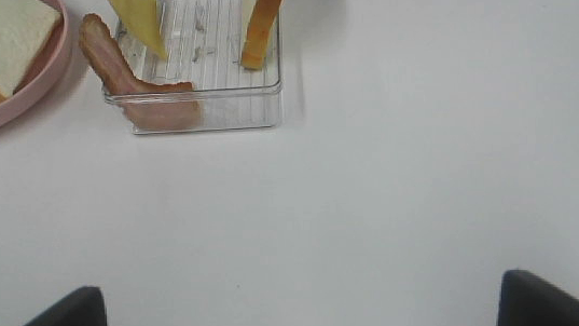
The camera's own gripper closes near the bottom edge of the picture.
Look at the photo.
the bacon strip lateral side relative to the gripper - Left
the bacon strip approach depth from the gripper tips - 0.297 metres
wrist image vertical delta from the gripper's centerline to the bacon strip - 0.020 metres up
